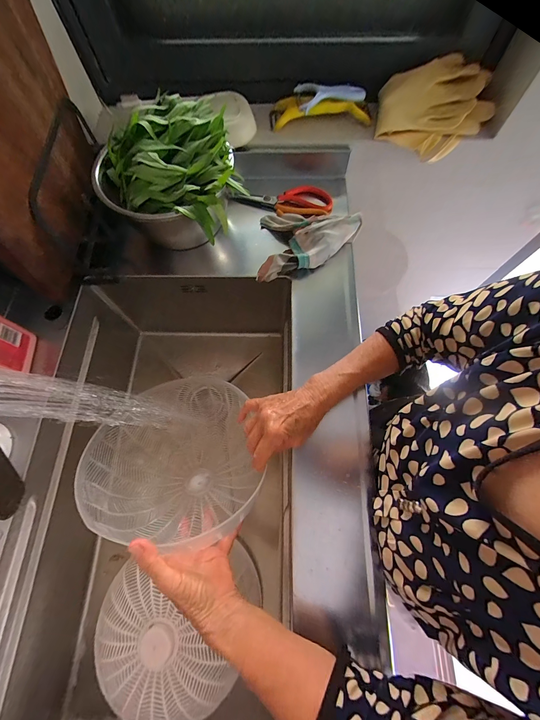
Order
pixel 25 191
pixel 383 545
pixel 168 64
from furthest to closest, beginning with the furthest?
1. pixel 168 64
2. pixel 25 191
3. pixel 383 545

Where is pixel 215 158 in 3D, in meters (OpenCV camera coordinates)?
(-0.078, -0.290, 0.405)

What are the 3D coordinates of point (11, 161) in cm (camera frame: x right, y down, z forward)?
(-29.6, -22.8, 32.1)

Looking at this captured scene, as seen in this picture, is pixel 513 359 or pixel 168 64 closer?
pixel 513 359

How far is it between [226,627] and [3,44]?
0.66 m

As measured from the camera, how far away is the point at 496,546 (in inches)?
7.27

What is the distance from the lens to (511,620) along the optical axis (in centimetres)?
18.5

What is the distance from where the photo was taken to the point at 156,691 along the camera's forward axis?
0.36 metres

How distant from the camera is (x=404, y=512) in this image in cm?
28.6

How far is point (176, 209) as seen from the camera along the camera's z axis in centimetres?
39.3

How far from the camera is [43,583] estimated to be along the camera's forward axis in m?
0.42

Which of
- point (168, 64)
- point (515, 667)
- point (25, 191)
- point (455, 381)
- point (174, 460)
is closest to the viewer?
point (515, 667)

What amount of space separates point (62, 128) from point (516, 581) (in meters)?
0.73

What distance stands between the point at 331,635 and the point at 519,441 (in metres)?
0.33

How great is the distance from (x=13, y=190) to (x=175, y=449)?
41.5cm

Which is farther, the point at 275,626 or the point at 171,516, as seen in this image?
the point at 171,516

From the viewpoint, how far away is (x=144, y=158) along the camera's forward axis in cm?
39.3

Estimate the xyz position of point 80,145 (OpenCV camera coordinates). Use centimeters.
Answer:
(-32.3, -36.5, 47.7)

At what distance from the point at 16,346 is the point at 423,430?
1.766ft

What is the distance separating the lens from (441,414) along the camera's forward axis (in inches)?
10.55

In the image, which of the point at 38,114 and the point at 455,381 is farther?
the point at 38,114

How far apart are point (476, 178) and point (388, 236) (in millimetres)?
245

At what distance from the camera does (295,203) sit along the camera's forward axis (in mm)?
532
